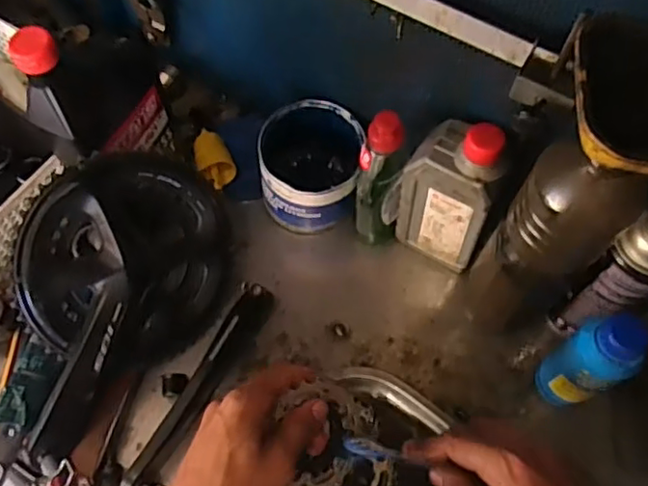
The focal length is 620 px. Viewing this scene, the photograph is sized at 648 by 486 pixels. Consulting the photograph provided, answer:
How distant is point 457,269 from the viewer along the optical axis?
2.027 feet

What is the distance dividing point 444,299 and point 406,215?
3.67 inches

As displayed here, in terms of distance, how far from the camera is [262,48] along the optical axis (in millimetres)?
618

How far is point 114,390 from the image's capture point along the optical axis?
534 millimetres

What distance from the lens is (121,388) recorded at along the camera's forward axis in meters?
0.540

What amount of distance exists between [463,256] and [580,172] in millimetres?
201

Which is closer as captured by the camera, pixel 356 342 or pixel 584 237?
pixel 584 237

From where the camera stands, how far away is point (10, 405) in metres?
0.511

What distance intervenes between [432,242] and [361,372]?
14.4cm

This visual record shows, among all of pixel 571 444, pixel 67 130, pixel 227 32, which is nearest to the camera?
pixel 67 130

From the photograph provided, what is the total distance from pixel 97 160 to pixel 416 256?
0.318m

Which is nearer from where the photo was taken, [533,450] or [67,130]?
[533,450]

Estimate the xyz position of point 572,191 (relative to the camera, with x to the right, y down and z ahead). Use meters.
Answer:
(0.163, -0.034, 0.404)

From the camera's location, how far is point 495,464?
404 millimetres

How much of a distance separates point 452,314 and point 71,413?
1.153 feet

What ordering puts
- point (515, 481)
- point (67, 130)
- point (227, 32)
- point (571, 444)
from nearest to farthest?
point (515, 481) < point (67, 130) < point (571, 444) < point (227, 32)

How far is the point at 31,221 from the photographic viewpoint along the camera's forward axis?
480 mm

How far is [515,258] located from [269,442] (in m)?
0.230

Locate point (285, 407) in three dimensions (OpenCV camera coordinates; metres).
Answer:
(-0.028, 0.119, 0.446)

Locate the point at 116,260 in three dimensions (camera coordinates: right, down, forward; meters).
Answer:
(-0.173, 0.015, 0.515)

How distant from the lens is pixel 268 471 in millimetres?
390

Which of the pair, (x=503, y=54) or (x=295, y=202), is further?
(x=295, y=202)

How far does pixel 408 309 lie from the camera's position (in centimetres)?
60.1
